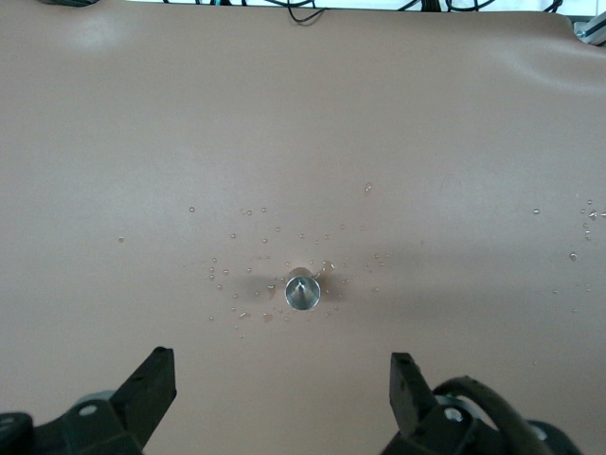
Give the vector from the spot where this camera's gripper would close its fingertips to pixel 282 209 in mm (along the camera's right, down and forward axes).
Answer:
(-28, -99, 442)

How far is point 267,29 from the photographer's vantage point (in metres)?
0.598

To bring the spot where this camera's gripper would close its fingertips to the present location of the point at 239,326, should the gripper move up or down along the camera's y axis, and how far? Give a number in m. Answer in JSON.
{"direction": "down", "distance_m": 0.096}

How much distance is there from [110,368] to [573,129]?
87.7 centimetres

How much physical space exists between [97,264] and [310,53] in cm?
49.3

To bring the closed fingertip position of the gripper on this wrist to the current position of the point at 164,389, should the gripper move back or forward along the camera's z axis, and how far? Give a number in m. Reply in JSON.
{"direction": "back", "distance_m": 0.023}

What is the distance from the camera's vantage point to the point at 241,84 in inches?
23.58

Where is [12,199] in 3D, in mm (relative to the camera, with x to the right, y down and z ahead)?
(-477, -52, 592)

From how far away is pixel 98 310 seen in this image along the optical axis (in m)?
0.602

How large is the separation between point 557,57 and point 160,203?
2.293 ft

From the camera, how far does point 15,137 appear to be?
58.9 cm

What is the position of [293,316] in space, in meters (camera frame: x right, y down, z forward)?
(-0.022, 0.141, 0.612)

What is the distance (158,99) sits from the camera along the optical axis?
1.952ft

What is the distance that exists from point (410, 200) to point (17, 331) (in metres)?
0.684

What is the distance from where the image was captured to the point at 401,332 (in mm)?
619

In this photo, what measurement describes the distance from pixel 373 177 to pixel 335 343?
0.284 metres

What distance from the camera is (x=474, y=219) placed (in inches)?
24.29

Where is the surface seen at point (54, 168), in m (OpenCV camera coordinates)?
(-0.410, -0.103, 0.592)

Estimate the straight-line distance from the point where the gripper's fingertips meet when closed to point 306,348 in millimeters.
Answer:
470

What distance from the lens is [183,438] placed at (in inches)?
24.17

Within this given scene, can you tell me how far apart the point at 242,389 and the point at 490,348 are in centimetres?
42.6

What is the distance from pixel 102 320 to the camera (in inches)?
23.74
